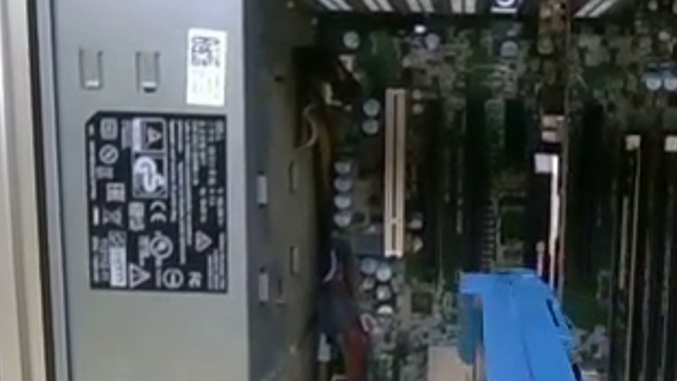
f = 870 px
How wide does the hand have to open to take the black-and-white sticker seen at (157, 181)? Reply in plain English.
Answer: I'd say 5.0 centimeters.
